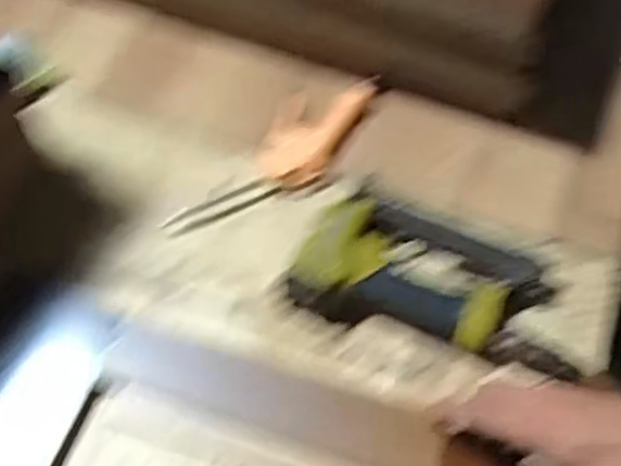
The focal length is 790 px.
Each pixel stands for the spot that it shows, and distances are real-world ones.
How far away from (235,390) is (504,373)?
0.713 ft

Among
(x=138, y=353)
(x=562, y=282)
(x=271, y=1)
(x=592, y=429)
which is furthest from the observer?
(x=271, y=1)

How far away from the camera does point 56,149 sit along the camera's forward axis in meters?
0.74

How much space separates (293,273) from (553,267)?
0.755 ft

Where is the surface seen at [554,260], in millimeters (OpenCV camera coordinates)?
(213, 24, 690)

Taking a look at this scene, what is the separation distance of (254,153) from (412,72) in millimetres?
169

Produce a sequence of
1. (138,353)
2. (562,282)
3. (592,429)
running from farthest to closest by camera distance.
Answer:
(562,282)
(138,353)
(592,429)

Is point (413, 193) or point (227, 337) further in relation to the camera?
point (413, 193)

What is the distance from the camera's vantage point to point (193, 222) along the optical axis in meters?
0.70

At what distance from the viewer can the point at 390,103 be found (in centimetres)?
77.9

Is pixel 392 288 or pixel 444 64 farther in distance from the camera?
pixel 444 64

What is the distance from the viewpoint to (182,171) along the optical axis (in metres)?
0.75

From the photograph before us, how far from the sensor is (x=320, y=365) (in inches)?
24.86

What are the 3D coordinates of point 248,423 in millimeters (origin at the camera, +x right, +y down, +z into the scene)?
(-48, 146, 601)

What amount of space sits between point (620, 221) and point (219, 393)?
0.39m

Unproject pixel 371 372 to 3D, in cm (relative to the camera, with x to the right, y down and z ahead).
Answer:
(4.9, 11.2, 63.3)

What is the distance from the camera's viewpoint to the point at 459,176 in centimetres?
73.3

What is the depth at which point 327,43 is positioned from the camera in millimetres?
776

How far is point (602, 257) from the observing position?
691 millimetres

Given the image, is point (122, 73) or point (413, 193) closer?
point (413, 193)

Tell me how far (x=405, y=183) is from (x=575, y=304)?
0.599 feet

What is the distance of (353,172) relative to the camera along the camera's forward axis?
2.381 ft

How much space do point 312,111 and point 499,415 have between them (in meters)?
0.35
